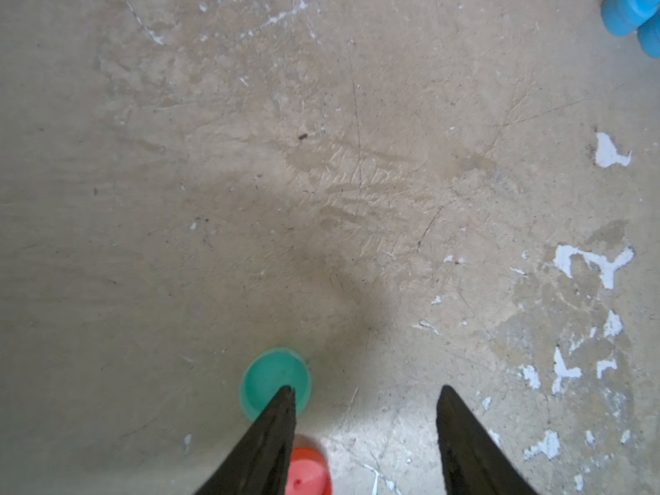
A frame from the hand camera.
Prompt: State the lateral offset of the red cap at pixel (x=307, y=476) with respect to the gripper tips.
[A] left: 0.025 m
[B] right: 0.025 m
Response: [A] left: 0.025 m

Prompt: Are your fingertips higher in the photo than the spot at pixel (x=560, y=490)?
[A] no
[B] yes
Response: [B] yes

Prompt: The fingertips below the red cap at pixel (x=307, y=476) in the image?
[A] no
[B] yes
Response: [A] no

